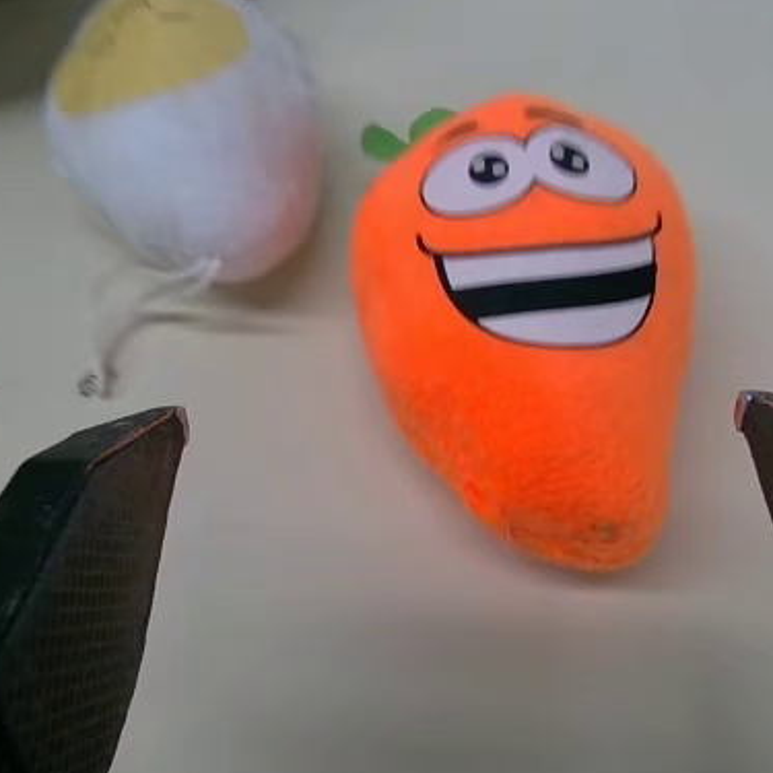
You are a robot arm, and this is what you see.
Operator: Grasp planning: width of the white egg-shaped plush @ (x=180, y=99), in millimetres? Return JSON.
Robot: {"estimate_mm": 75}
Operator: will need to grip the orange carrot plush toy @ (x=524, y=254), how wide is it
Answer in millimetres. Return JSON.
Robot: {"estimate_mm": 64}
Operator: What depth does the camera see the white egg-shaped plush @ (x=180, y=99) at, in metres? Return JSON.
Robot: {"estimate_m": 0.177}
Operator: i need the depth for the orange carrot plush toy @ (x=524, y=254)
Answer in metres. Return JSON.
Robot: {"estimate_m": 0.151}
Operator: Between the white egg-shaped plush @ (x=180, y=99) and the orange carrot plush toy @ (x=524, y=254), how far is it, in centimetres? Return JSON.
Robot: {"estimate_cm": 8.4}
